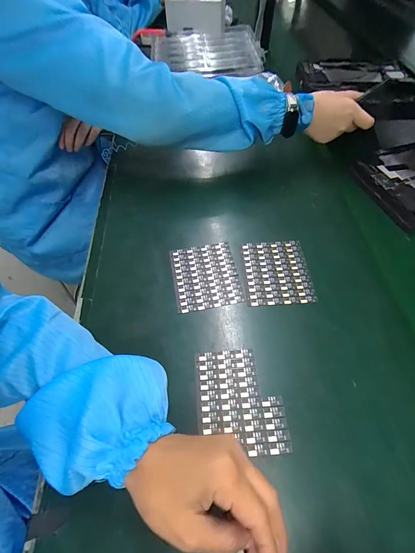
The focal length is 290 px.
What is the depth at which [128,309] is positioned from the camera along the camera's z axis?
353 mm

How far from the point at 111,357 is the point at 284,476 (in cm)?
18.4

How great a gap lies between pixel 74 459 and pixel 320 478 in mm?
203

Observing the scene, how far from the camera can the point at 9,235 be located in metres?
0.638

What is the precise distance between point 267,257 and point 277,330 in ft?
0.347

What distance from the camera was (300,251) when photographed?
39.3 cm

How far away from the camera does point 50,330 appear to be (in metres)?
0.269

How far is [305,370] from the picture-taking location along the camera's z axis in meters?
0.303

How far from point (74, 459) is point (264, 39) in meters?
1.029

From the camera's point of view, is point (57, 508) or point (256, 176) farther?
point (256, 176)

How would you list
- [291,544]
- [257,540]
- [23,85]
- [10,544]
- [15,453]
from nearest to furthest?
[257,540] → [291,544] → [10,544] → [15,453] → [23,85]

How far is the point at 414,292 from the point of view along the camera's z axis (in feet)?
1.137

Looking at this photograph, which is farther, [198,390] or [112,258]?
[112,258]

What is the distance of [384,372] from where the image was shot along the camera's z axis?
294 millimetres

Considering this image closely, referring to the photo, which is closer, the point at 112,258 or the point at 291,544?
the point at 291,544

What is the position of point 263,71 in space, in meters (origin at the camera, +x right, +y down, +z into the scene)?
(0.132, -0.483, 0.686)

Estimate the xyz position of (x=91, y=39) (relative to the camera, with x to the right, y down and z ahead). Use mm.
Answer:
(-159, -327, 401)

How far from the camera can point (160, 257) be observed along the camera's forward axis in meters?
0.397

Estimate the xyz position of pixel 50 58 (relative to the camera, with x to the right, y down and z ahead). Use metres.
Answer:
(-0.242, -0.335, 0.446)

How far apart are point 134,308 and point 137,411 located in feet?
0.449

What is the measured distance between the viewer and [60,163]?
0.590 metres

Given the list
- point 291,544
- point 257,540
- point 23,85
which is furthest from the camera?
point 23,85

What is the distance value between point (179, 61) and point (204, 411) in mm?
837
